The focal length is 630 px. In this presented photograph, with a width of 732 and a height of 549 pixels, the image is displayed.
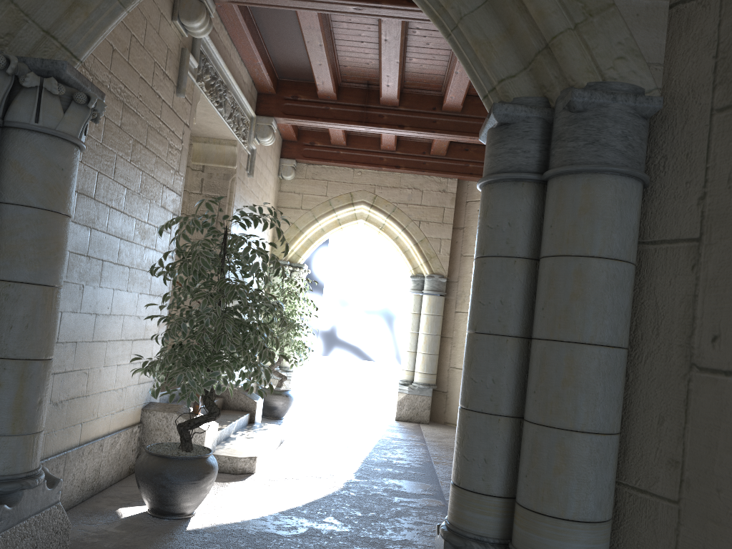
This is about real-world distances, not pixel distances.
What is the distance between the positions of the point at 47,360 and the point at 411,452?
3.99 meters

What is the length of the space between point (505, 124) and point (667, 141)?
45 centimetres

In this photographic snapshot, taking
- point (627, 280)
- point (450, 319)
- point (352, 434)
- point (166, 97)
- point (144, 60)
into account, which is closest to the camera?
point (627, 280)

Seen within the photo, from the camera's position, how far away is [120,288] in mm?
3428

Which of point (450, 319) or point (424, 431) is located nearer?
point (424, 431)

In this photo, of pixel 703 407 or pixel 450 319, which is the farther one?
pixel 450 319

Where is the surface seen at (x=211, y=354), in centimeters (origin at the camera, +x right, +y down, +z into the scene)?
(-76, 25, 311)

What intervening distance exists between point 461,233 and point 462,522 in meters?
6.11

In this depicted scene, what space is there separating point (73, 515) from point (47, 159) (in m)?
1.84

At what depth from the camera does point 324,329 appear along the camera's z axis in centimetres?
942

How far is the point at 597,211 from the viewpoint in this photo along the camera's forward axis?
1689 mm

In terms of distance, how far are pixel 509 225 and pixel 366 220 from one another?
19.5 ft

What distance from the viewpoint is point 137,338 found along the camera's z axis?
374 centimetres

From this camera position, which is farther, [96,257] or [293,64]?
[293,64]

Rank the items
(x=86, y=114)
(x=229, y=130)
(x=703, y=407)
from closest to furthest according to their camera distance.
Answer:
(x=703, y=407)
(x=86, y=114)
(x=229, y=130)

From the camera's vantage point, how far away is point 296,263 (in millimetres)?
7711

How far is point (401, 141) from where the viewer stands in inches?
294

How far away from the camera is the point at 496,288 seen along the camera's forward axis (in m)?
1.87

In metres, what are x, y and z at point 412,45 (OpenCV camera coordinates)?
(0.37, -2.07, 5.08)

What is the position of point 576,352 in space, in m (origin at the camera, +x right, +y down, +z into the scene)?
(0.56, 0.13, 1.68)

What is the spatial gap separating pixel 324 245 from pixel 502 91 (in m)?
7.64

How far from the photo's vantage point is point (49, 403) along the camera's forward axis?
2815 millimetres

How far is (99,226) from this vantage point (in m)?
3.11
